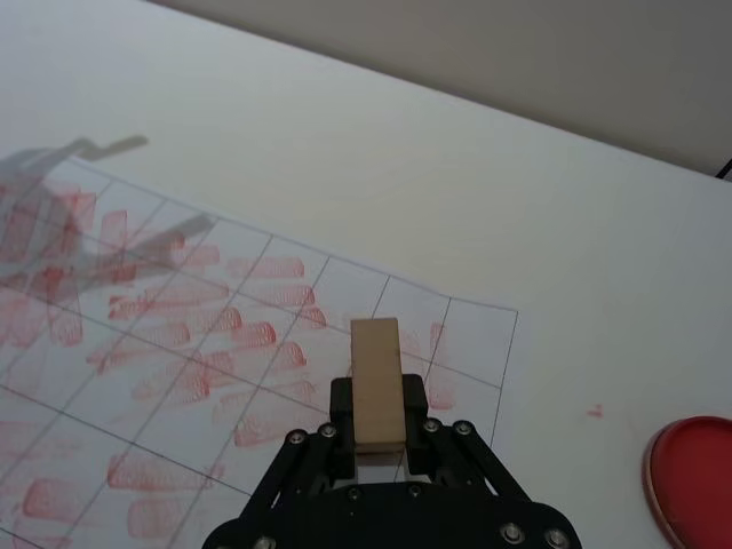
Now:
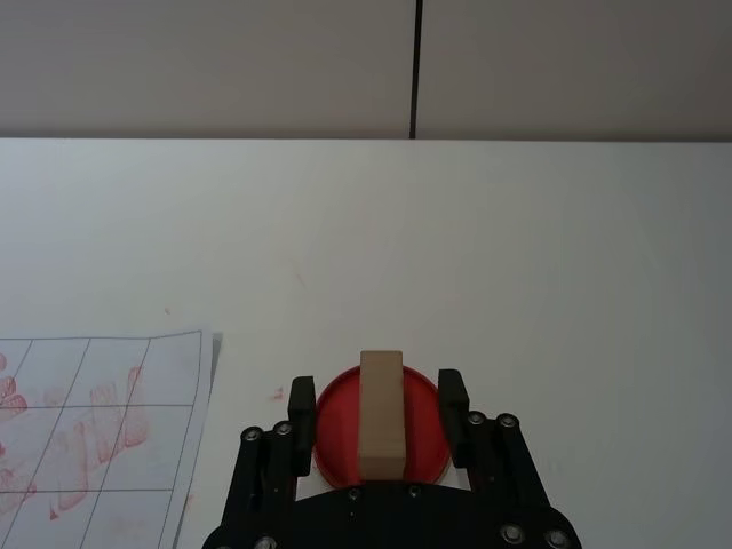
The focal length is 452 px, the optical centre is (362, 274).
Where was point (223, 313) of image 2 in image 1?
[527, 299]
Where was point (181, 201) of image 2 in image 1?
[478, 165]
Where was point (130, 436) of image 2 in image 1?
[435, 397]
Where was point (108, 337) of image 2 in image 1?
[406, 281]
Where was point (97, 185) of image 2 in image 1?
[390, 120]
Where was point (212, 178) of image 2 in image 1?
[510, 152]
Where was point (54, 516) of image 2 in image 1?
hidden
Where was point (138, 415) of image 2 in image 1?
[443, 378]
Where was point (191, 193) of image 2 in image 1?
[488, 160]
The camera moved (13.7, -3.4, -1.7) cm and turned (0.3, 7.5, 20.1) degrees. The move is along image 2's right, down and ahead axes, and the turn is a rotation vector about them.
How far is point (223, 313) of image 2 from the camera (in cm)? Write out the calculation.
In image 1: (527, 299)
Lens distortion: small
Corrected for the turn = (527, 299) rotated by (-0.3, -7.5, -20.1) degrees = (463, 254)
Parallax in x = 463 - 223 = 240 px
Pixels from centre = 463 - 362 = 101 px
Depth = (focal length * move right - pixels from centre * move ahead) / parallax = (452 * 13.7 - 101 * (-1.7)) / 240 = (6192.4 - (-171.7)) / 240 = 6364.1 / 240 = 26.5 cm
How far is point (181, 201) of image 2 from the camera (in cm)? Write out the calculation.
In image 1: (478, 165)
Lens distortion: small
Corrected for the turn = (478, 165) rotated by (-0.3, -7.5, -20.1) degrees = (375, 147)
Parallax in x = 375 - 181 = 194 px
Pixels from centre = 375 - 362 = 13 px
Depth = (focal length * move right - pixels from centre * move ahead) / parallax = (452 * 13.7 - 13 * (-1.7)) / 194 = (6192.4 - (-22.1)) / 194 = 6214.5 / 194 = 32.0 cm
